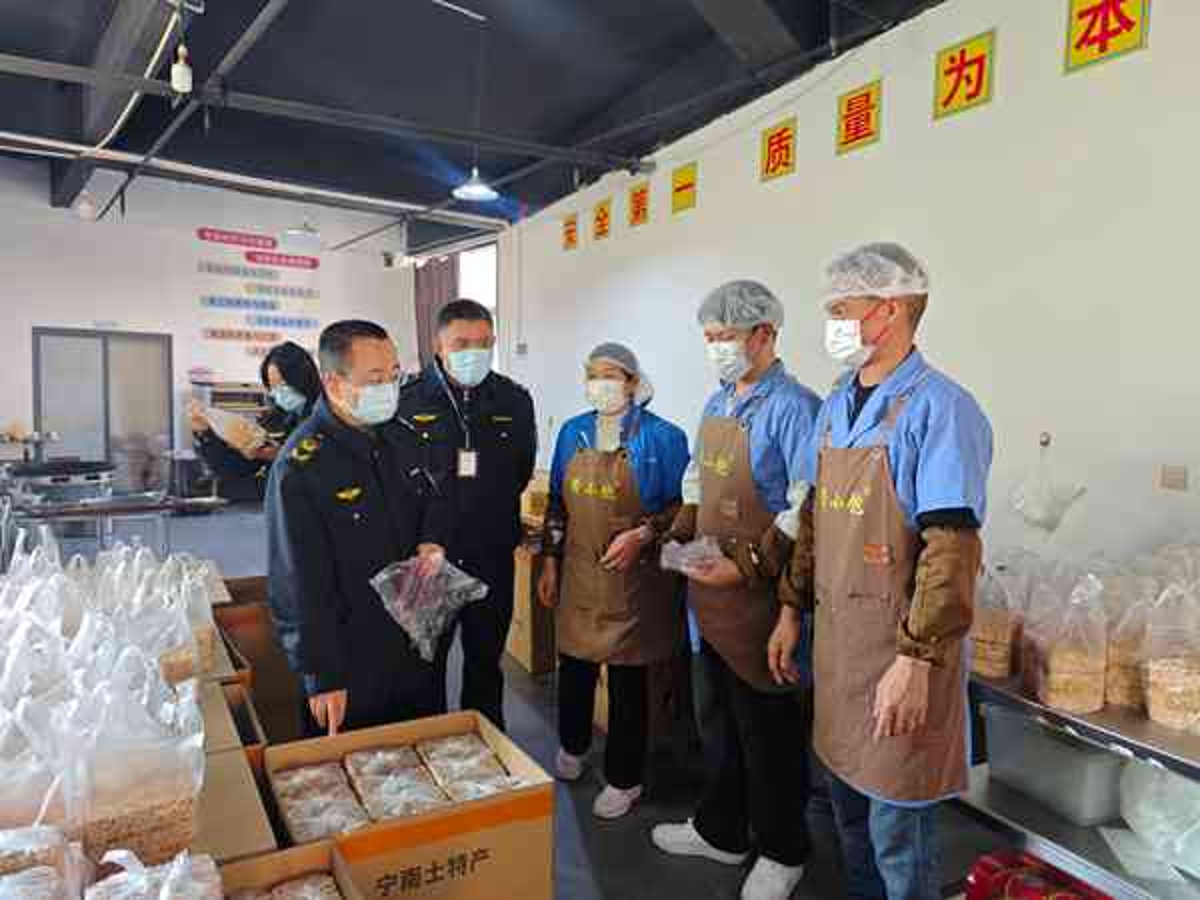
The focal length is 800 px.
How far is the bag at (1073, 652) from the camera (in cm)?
204.2
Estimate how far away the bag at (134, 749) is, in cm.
129.3
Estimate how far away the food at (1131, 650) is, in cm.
192.0
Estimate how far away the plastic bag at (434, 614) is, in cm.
192.0
